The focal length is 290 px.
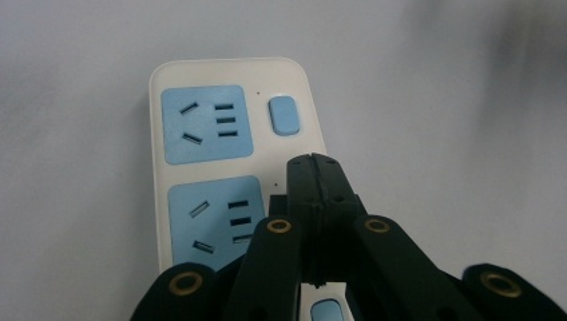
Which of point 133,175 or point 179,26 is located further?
point 179,26

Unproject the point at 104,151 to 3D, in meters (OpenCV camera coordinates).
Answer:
(-0.085, -0.004, 0.138)

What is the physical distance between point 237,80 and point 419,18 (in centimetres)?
15.8

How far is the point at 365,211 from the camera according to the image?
8.2 centimetres

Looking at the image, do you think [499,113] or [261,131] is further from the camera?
[499,113]

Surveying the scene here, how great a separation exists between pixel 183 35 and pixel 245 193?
110 mm

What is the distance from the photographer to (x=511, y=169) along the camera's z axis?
178 millimetres

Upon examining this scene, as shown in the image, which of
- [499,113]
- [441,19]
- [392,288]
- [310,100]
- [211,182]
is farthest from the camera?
[441,19]

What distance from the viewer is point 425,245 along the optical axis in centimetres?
15.2

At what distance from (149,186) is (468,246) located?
16.8 cm

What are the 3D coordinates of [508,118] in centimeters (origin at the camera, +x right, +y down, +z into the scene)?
(15.0, -2.8, 19.2)

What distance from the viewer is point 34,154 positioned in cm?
13.2

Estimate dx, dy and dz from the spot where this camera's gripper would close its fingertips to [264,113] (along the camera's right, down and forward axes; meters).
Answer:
(-0.018, -0.028, 0.014)

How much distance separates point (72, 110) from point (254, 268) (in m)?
0.14

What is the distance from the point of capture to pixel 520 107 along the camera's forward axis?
0.20 meters

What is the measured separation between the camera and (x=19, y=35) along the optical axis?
0.490 ft

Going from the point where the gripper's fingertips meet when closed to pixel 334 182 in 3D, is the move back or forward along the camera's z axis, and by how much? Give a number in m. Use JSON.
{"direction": "back", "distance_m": 0.029}

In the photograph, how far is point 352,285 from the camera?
73mm

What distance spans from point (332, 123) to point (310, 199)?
0.10 m

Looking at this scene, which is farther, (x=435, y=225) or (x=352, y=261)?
(x=435, y=225)

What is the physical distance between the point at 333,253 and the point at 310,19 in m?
0.16

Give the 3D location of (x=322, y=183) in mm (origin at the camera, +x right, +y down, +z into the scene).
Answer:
(11, 7, 84)

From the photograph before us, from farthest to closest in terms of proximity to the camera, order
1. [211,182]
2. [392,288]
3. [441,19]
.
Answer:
[441,19] → [211,182] → [392,288]

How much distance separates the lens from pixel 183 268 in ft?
0.20

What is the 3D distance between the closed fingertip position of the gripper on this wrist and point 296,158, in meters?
0.01

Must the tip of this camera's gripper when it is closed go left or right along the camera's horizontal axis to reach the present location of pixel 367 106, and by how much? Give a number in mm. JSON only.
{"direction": "right", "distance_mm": 41}

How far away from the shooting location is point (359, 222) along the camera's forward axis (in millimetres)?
71
